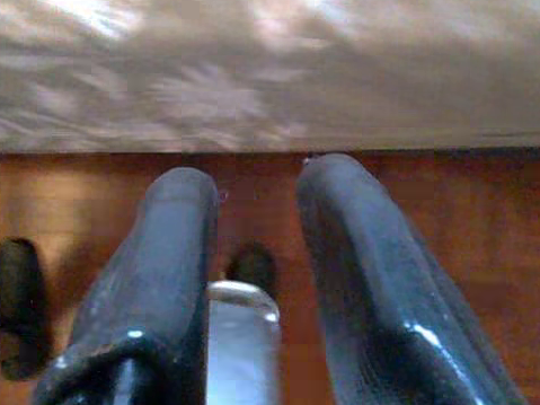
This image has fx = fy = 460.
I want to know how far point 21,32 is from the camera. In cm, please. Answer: Maybe 28.8 centimetres.
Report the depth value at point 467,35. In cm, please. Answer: I'd say 29.4 centimetres.
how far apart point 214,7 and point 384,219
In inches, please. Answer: About 9.6 inches.
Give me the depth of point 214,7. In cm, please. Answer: I'd say 27.6 centimetres.
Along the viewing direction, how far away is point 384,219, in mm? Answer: I'd estimate 70 millimetres.
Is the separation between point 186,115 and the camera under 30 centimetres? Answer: no
